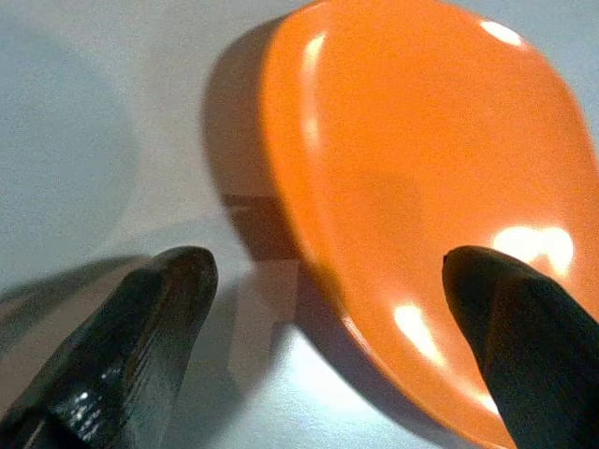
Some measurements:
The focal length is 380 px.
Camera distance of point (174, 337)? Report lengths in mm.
75 millimeters
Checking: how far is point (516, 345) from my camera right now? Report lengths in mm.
75 millimeters
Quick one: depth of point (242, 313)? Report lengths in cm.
11.4 centimeters
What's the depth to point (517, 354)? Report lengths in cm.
7.5 centimeters
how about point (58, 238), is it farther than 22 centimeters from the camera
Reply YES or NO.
NO
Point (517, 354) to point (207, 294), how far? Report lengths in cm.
7.0 centimeters
